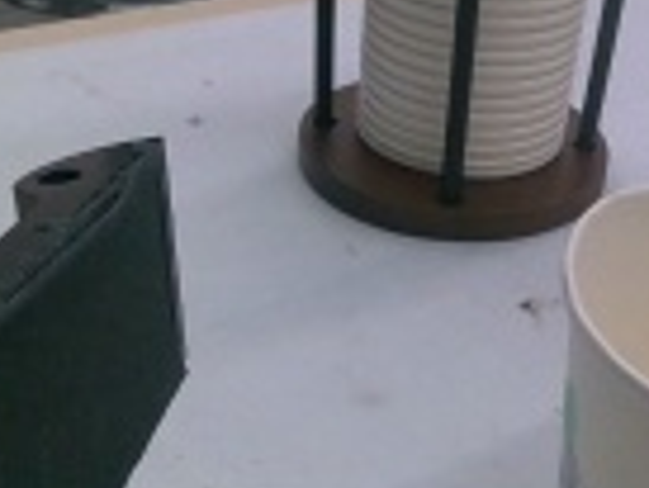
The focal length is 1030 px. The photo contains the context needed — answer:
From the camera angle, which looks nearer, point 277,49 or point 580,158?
point 580,158

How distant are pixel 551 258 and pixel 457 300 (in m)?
0.04

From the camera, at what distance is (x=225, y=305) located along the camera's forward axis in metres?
0.29

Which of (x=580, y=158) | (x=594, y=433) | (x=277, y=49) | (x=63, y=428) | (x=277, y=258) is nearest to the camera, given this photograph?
(x=63, y=428)

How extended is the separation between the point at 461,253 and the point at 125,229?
0.22 m

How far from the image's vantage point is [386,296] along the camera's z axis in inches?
11.53

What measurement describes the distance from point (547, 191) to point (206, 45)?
0.604 ft

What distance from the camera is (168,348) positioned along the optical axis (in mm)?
109

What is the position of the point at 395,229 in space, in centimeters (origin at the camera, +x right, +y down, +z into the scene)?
(2.3, -0.5, 31.9)

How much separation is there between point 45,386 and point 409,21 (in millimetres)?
244

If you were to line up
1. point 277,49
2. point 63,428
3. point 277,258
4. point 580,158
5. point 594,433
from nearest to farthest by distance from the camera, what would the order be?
1. point 63,428
2. point 594,433
3. point 277,258
4. point 580,158
5. point 277,49

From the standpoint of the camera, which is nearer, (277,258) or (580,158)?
(277,258)

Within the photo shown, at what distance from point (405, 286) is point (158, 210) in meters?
0.20

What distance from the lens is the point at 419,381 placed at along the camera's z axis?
0.856ft

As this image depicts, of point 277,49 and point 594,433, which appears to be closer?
point 594,433

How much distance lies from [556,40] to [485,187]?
0.170 feet

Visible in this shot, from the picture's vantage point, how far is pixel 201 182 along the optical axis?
34.6 cm

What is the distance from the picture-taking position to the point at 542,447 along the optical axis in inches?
9.49

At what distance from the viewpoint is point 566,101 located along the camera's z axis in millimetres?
339

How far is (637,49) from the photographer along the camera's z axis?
0.46 meters

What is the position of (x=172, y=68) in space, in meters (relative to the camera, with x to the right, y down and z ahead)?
(-0.059, -0.071, 0.421)

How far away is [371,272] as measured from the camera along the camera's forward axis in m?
0.30

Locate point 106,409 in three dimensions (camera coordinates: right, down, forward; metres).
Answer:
(-0.018, 0.014, 0.093)
